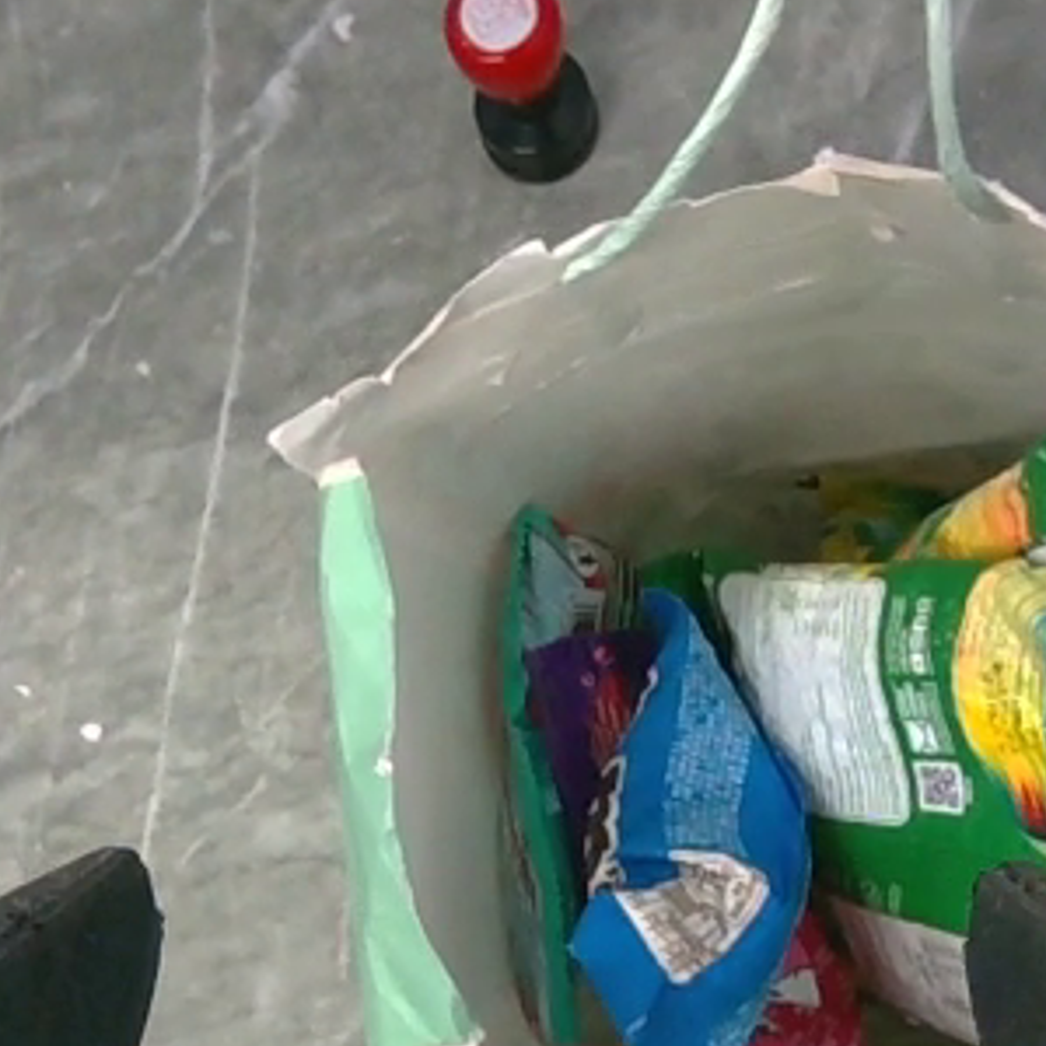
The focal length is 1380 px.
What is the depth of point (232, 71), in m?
0.492
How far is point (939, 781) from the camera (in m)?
0.301
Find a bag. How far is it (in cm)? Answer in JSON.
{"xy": [809, 323], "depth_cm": 29.1}
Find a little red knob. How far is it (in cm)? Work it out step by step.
Position in the image: (505, 19)
Opposite edges: (478, 87), (564, 56)
Size in the image = √((564 - 478)² + (87 - 56)²) = 91 px
Real size ≈ 2.7 cm
Distance = focal length × real size / size in the image = 1380 × 2.7 / 91 = 40.9 cm
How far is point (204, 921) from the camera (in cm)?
48.1
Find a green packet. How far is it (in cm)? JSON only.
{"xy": [568, 585], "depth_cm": 34.8}
